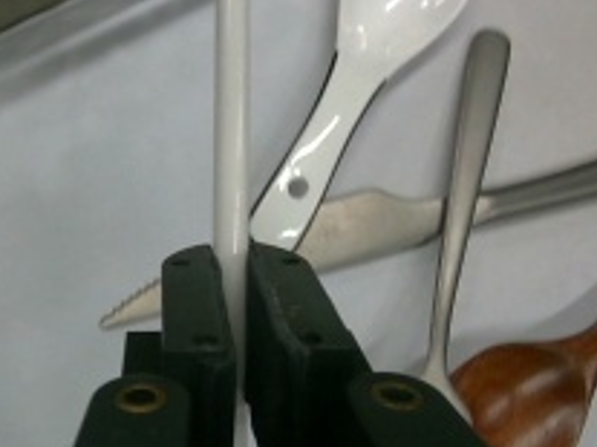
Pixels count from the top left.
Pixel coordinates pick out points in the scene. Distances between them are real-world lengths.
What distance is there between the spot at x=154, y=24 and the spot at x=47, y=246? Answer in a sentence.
The vector from the spot at x=154, y=24 to the spot at x=47, y=246 has a length of 8.2 cm.
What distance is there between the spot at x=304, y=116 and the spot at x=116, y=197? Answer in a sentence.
The vector from the spot at x=304, y=116 to the spot at x=116, y=197 has a length of 6.7 cm.
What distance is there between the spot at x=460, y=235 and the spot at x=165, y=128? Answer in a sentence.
The vector from the spot at x=460, y=235 to the spot at x=165, y=128 has a length of 9.7 cm.
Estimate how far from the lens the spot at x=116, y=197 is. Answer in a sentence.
Judging by eye, the spot at x=116, y=197 is 18.2 cm from the camera.
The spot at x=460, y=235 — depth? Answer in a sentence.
Measured from the camera, the spot at x=460, y=235 is 20.7 cm away.
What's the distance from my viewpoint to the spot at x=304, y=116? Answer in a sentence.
In camera coordinates, the spot at x=304, y=116 has a depth of 20.9 cm.
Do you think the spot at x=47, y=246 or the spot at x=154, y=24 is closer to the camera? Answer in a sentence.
In the comparison between the spot at x=47, y=246 and the spot at x=154, y=24, the closer to the camera is the spot at x=47, y=246.
